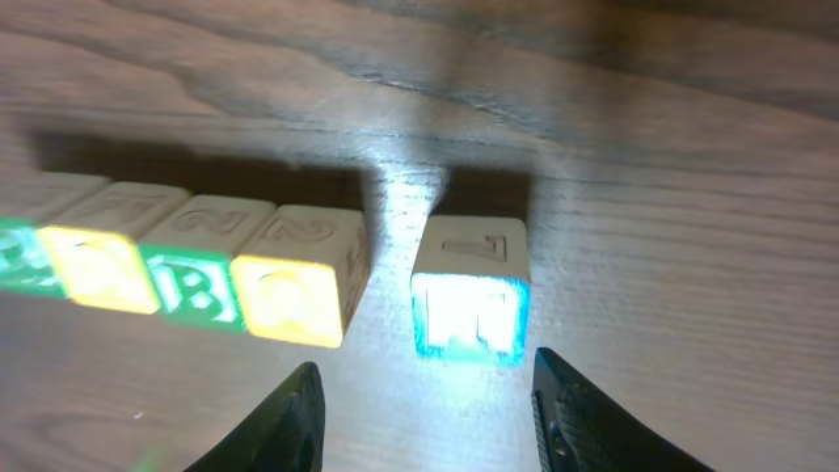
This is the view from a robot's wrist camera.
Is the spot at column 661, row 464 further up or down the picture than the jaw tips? down
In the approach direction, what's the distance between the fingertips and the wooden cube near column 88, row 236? 3.8 centimetres
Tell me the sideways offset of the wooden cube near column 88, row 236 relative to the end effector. left 9.4 centimetres
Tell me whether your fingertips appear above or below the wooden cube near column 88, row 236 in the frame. below
